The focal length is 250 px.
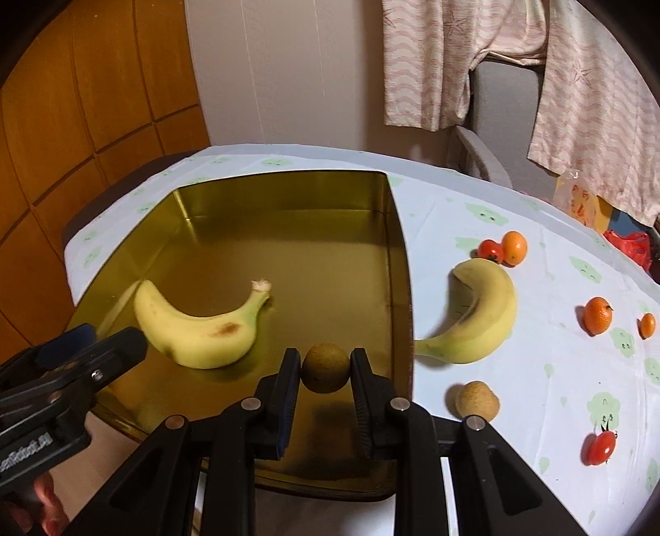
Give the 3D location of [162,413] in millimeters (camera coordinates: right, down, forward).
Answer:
(-119, 93, 142)

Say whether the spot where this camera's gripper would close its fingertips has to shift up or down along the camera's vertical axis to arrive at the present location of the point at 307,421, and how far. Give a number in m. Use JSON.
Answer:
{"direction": "down", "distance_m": 0.046}

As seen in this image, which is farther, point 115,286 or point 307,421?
point 115,286

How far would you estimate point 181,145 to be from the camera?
1146 mm

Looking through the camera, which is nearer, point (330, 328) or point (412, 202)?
point (330, 328)

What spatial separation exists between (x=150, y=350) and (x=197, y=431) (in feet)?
0.513

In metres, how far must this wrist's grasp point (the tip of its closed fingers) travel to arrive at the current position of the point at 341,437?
0.054

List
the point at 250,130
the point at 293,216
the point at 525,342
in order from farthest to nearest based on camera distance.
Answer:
the point at 250,130
the point at 293,216
the point at 525,342

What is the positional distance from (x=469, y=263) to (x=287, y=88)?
1328mm

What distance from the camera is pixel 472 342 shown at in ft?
0.406

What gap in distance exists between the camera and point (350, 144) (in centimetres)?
115.0

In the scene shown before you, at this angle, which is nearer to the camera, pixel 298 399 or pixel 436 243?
pixel 298 399

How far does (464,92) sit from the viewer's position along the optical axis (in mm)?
626

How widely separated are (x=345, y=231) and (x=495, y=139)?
85.7 centimetres

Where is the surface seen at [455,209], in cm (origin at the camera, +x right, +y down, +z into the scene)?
(17.8, -10.6, 29.9)

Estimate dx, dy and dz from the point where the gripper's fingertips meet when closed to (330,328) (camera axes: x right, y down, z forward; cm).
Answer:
(0.4, -0.6, 5.7)

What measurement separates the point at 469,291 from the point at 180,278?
0.940 feet

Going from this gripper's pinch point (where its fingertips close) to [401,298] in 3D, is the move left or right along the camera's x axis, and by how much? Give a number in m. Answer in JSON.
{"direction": "right", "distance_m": 0.047}

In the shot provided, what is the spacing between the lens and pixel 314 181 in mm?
268

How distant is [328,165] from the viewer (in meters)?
0.409

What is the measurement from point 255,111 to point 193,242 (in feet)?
4.248

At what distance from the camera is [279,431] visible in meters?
0.069

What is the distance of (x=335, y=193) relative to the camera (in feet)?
0.906

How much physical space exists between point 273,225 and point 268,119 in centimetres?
126.2

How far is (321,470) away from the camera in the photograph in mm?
119

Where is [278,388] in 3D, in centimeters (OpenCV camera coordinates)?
(-1.7, 3.7, 8.8)

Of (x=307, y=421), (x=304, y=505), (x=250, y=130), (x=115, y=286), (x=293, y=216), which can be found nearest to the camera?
(x=304, y=505)
